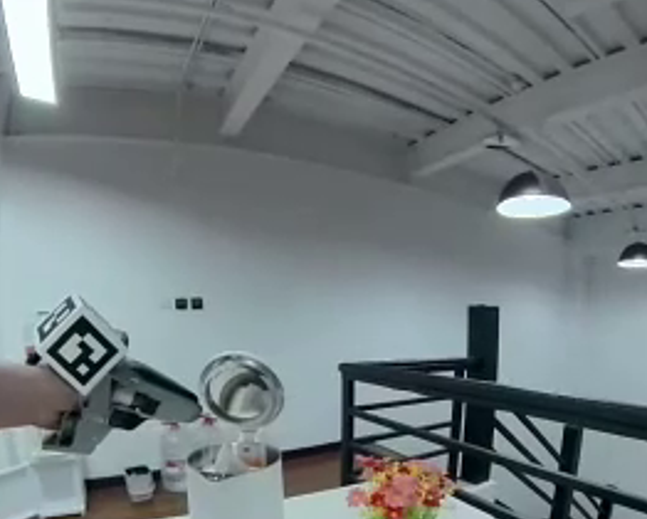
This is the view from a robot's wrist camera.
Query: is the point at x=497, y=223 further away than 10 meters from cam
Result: Nope.
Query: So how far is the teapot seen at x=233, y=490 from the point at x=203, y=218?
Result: About 2.80 meters.
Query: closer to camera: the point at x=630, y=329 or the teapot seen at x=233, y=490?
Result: The teapot seen at x=233, y=490.
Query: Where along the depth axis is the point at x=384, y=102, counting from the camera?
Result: About 3.28 meters.
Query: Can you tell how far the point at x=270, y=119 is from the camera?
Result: About 3.42 meters.
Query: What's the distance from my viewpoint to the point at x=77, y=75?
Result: About 2.51 meters.
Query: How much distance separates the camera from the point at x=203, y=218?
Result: About 2.98 meters.
